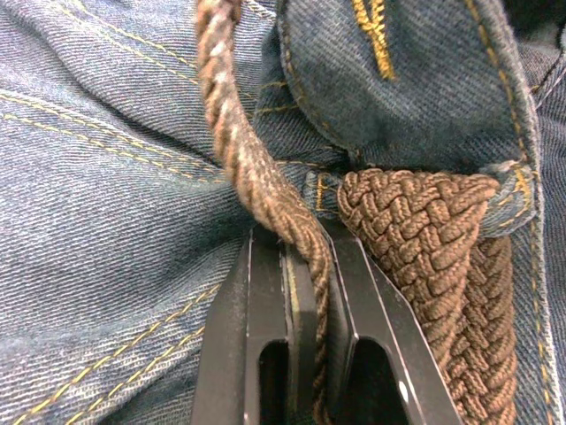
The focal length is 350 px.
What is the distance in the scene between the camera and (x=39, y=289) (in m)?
0.076

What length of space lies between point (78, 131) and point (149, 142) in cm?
1.9

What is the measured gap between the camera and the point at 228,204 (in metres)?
0.090

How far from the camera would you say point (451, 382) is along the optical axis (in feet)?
0.224

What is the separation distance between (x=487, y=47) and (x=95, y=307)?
3.78 inches

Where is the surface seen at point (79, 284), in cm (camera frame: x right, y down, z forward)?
(-4.6, 1.6, 7.7)

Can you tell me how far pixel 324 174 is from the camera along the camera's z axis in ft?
0.295

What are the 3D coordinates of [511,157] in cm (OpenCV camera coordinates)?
(4.5, -1.1, 6.8)

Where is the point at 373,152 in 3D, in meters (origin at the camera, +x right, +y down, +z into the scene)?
(0.021, -0.014, 0.083)

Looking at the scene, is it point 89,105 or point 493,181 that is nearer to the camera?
point 493,181

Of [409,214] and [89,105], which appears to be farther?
[89,105]

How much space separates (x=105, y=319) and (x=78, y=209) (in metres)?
0.026

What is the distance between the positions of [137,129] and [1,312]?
0.178ft

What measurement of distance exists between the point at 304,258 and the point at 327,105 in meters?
0.035

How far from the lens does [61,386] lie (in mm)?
65

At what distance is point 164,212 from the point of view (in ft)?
0.273

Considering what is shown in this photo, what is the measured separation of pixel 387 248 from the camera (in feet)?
0.235

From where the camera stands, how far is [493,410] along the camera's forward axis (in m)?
0.068

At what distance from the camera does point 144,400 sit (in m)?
0.073

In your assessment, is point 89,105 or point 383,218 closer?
point 383,218
